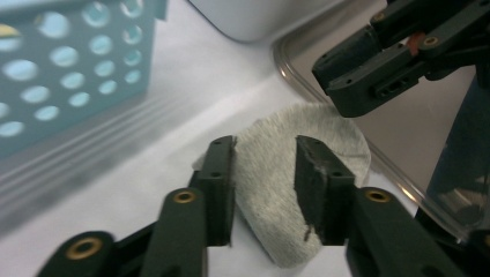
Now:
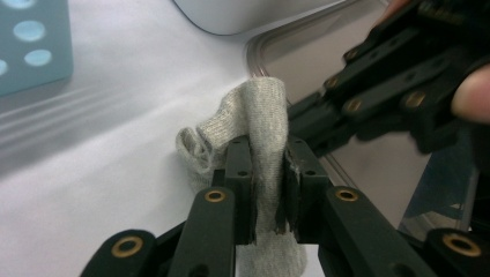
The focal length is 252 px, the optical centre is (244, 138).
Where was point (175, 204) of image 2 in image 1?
hidden
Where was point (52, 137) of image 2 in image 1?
[143, 135]
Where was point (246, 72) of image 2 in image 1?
[275, 69]
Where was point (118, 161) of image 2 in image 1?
[190, 148]
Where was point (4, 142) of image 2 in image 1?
[114, 140]
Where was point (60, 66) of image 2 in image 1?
[143, 81]
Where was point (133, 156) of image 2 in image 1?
[200, 144]
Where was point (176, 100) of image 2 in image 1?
[224, 99]
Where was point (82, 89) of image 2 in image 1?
[156, 97]
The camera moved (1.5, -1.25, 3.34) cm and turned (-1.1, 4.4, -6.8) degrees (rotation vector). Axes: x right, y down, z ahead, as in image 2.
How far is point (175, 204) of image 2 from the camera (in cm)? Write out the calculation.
Same point in image 1: hidden, so can't triangulate
Depth ~ 12.5 cm
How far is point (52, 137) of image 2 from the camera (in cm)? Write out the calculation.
Same point in image 1: (143, 135)
Lens distortion: small
Without the rotation = (143, 135) rotated by (1.1, -4.4, 6.8) degrees = (121, 116)
Shift in x = 121 - 52 = 69 px
Pixels from centre = 121 - 244 = -123 px
Depth = (focal length * move right - pixels from centre * move ahead) / shift = (252 * 1.5 - (-123) * 3.34) / 69 = (378 - (-410.82)) / 69 = 788.82 / 69 = 11.4 cm
